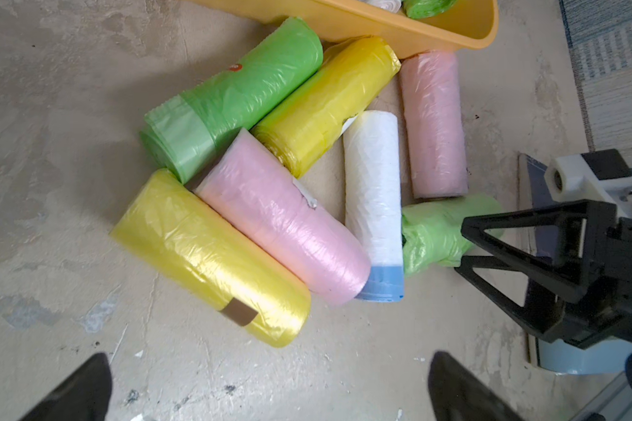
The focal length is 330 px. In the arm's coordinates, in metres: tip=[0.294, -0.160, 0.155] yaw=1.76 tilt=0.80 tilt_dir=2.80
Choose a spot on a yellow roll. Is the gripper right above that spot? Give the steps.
Yellow roll: at (169, 229)
Where the gripper would land: (175, 301)
Offset right in the picture ≈ -0.014 m
Offset up in the picture ≈ 0.041 m
Picture right, in the arm's axes = (cos(yaw), sin(yaw)) = (cos(1.76), sin(1.76)) = (-0.188, 0.982)
Picture up, in the arm's axes = (-sin(yaw), cos(yaw)) = (-0.982, -0.188)
Move = offset right · picture right + offset up · picture up = -0.014 · (-0.188, 0.982) + 0.041 · (-0.982, -0.188) = (-0.038, -0.021) m
Goal = tip + move = (0.294, -0.160) + (-0.038, -0.021) = (0.256, -0.181) m
Distance to move = √((-0.038)² + (-0.021)²) = 0.043 m
Lined up (within 0.02 m)? 0.043 ≥ 0.02, so no
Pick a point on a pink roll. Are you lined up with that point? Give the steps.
Pink roll: at (250, 190)
Where the gripper would land: (175, 301)
Offset right in the picture ≈ 0.032 m
Offset up in the picture ≈ 0.064 m
Picture right, in the arm's axes = (cos(yaw), sin(yaw)) = (cos(1.76), sin(1.76)) = (-0.188, 0.982)
Picture up, in the arm's axes = (-sin(yaw), cos(yaw)) = (-0.982, -0.188)
Move = offset right · picture right + offset up · picture up = 0.032 · (-0.188, 0.982) + 0.064 · (-0.982, -0.188) = (-0.069, 0.019) m
Goal = tip + move = (0.294, -0.160) + (-0.069, 0.019) = (0.225, -0.141) m
Distance to move = √((-0.069)² + 0.019²) = 0.072 m
Lined up (within 0.02 m)? 0.072 ≥ 0.02, so no
